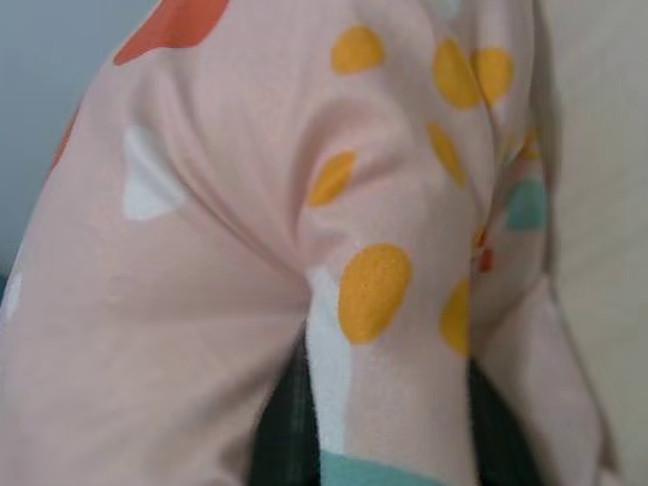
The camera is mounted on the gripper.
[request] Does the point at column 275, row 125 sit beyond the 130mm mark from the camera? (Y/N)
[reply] N.
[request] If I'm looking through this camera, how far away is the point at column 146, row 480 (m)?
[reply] 0.093m or so.
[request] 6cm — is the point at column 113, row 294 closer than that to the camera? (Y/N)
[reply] N.
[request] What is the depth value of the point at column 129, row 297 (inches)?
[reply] Roughly 4.5in.
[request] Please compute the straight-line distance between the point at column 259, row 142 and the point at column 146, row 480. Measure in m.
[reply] Looks like 0.071m.
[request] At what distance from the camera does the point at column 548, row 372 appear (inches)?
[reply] Roughly 4.1in from the viewpoint.
